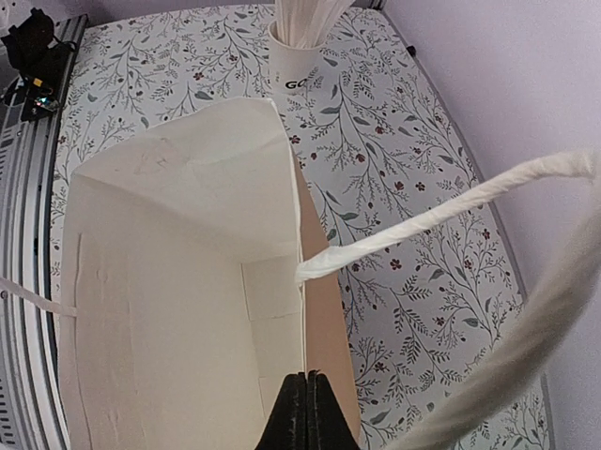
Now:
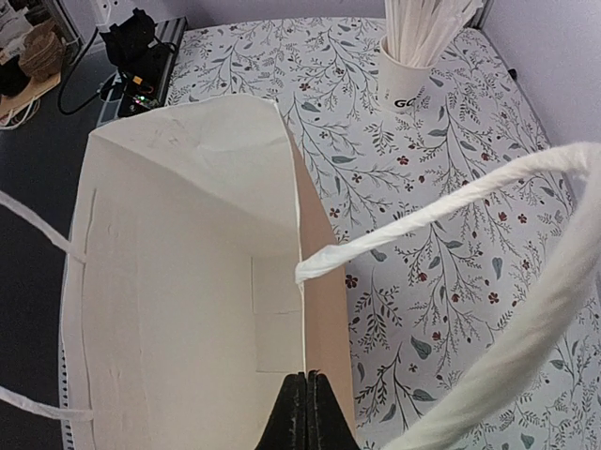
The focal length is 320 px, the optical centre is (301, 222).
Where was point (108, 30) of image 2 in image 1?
[8, 33]
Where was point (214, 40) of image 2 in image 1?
[113, 36]
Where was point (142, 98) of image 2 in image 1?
[43, 100]
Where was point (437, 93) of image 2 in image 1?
[330, 72]
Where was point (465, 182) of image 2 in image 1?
[359, 155]
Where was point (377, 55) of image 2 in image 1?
[269, 40]
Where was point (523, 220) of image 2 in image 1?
[421, 188]
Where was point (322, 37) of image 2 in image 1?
[218, 25]
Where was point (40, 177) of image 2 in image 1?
out of view
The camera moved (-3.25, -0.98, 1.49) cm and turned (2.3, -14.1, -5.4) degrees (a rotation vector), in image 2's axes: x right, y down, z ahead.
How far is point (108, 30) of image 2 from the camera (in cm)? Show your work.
In image 1: (8, 33)
Lens distortion: too large to triangulate
Depth ~ 37.7 cm
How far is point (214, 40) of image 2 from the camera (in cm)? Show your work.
In image 1: (113, 36)
Lens distortion: too large to triangulate
Depth ~ 56.8 cm
